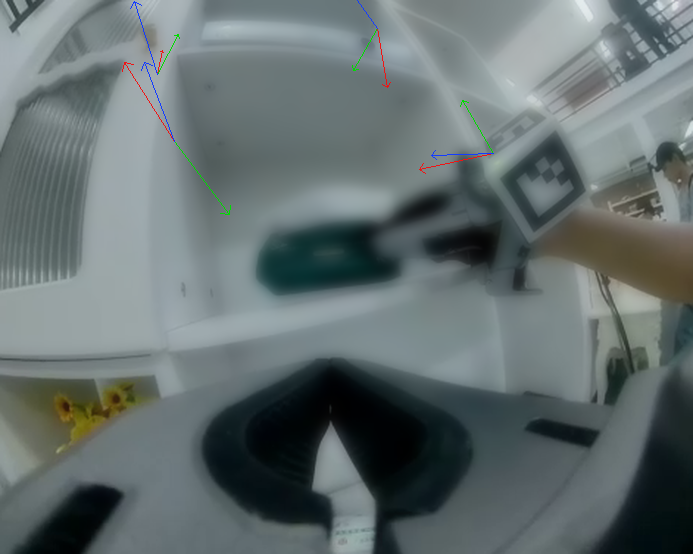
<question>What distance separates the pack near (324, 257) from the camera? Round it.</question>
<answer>approximately 0.23m</answer>
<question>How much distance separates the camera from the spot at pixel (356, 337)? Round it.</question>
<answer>approximately 0.44m</answer>
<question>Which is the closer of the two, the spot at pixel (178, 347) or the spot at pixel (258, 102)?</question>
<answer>the spot at pixel (178, 347)</answer>
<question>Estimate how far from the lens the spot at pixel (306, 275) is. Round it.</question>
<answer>approximately 0.23m</answer>
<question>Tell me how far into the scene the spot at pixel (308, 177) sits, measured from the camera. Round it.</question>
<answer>approximately 0.43m</answer>
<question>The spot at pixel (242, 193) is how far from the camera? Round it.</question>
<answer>approximately 0.38m</answer>
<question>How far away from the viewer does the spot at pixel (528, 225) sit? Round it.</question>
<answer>approximately 0.14m</answer>
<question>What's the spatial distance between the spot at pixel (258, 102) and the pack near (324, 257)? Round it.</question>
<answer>approximately 0.27m</answer>
